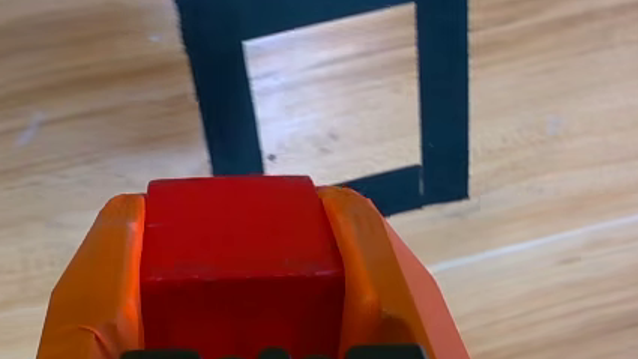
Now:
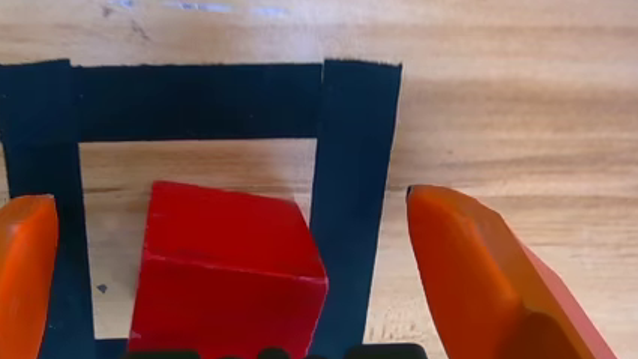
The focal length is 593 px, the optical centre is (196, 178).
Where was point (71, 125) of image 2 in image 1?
[235, 29]
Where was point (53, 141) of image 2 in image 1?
[223, 45]
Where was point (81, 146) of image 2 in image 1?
[244, 44]
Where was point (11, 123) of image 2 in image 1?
[192, 37]
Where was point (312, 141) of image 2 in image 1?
[412, 5]
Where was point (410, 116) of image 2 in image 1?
out of view
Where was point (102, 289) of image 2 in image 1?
[271, 158]
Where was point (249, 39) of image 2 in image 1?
out of view
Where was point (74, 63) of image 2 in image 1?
out of view
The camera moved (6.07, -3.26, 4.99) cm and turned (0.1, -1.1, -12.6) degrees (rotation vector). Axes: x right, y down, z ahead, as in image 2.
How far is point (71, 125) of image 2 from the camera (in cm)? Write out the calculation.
Same point in image 1: (235, 29)
Lens distortion: small
Without the rotation = (235, 29) rotated by (-0.1, 1.1, 12.6) degrees = (278, 43)
Disparity in x = 278 − 71 = 207 px
Pixels from centre = 278 − 196 = 82 px
Depth = (focal length × move right − pixels from centre × move ahead) ÷ disparity = (593 × 6.07 − 82 × 4.99) ÷ 207 = (3599.51 − 409.18) ÷ 207 = 3190.33 ÷ 207 = 15.4 cm
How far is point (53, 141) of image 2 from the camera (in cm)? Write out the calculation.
Same point in image 1: (223, 45)
Lens distortion: small
Without the rotation = (223, 45) rotated by (-0.1, 1.1, 12.6) degrees = (263, 56)
Disparity in x = 263 − 53 = 210 px
Pixels from centre = 263 − 196 = 67 px
Depth = (focal length × move right − pixels from centre × move ahead) ÷ disparity = (593 × 6.07 − 67 × 4.99) ÷ 210 = (3599.51 − 334.33) ÷ 210 = 3265.18 ÷ 210 = 15.5 cm
